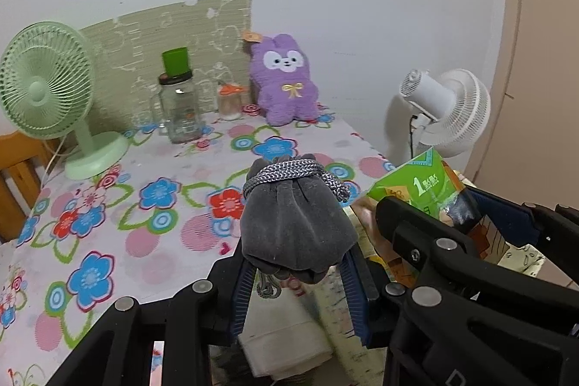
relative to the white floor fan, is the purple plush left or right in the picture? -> left
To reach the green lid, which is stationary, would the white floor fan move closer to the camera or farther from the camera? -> closer
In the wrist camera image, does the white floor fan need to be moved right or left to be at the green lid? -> left
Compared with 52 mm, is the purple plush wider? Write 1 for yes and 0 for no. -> 1
